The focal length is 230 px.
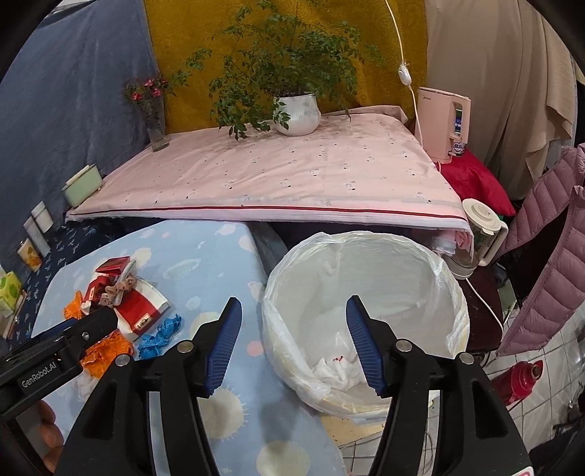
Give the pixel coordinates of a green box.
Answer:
(82,185)

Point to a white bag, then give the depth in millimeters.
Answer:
(402, 290), 339 millimeters

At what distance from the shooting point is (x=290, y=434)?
159 millimetres

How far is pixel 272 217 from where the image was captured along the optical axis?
1.276 feet

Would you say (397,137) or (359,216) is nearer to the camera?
(359,216)

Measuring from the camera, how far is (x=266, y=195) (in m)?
0.397

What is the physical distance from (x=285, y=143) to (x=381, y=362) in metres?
0.656

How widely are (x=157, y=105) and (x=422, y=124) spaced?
45.57 inches

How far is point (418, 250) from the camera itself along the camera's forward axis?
285 millimetres

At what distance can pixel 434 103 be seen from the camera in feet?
1.567

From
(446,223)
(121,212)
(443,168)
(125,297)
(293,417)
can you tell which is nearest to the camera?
(293,417)

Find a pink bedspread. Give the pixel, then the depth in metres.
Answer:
(278, 176), 0.455 metres

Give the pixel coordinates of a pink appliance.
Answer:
[442, 125]

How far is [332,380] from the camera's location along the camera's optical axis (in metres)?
0.369

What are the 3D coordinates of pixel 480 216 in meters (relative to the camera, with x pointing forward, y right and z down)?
(0.440, 0.486, -0.078)

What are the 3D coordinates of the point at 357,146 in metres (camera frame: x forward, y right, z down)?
(0.553, 0.170, -0.268)

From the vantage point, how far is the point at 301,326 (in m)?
0.354

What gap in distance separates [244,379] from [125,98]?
131.0 centimetres

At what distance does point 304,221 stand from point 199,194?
0.229 metres

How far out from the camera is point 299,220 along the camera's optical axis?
0.379 m

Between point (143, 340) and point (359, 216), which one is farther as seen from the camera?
point (359, 216)

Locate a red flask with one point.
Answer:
[519, 381]

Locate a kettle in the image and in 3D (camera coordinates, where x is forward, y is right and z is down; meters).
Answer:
(479, 234), at (0.453, 0.491, -0.030)
